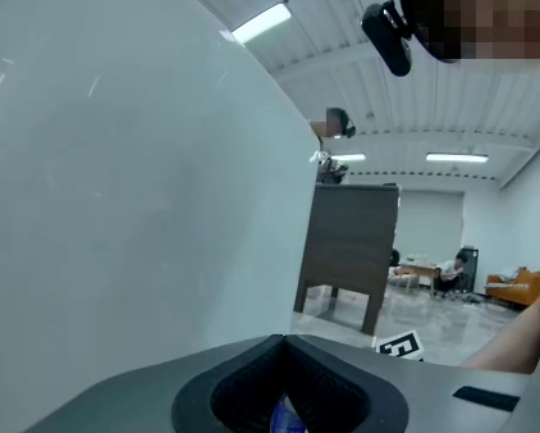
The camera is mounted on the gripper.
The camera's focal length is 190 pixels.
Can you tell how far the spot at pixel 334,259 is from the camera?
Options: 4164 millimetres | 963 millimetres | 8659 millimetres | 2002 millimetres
963 millimetres
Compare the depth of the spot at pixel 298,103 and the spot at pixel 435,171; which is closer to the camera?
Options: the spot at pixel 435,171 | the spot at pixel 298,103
the spot at pixel 298,103
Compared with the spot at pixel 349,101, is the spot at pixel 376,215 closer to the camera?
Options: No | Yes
Yes
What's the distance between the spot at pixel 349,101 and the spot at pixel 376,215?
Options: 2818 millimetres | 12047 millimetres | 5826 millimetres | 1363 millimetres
2818 millimetres
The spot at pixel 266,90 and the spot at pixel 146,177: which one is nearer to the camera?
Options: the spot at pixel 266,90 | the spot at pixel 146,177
the spot at pixel 146,177
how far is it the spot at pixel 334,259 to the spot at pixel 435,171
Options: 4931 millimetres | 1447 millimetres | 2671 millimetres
4931 millimetres
